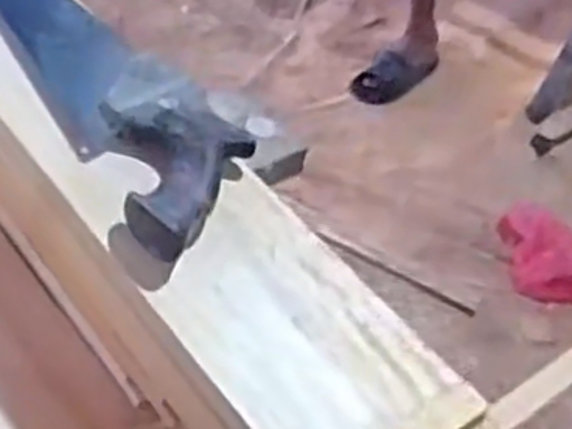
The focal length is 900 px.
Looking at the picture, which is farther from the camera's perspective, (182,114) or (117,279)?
(182,114)

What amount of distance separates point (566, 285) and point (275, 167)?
122.8 centimetres

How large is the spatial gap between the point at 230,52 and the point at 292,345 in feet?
6.225

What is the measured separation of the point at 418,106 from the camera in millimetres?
2409

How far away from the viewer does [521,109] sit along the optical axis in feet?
8.000

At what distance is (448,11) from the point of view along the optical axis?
2.649m

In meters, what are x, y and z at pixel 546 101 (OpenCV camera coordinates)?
(0.619, -0.283, 2.418)

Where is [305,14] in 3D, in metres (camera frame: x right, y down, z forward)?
(0.052, -0.587, 2.705)

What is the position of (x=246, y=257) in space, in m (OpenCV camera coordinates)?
(-0.031, 0.032, 0.687)

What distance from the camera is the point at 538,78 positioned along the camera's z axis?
8.100 feet

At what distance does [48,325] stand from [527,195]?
1706 mm

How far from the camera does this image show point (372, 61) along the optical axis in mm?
2503

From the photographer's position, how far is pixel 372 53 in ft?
8.312

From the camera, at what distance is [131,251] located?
65.3 cm

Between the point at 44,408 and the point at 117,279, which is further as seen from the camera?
the point at 44,408

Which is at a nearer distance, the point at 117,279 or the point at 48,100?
the point at 117,279

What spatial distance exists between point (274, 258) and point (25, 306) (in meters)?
0.243

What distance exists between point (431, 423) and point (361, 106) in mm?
1811

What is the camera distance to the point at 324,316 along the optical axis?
66.2 cm

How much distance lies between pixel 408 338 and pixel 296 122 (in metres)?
1.692

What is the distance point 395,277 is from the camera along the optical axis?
2104 millimetres
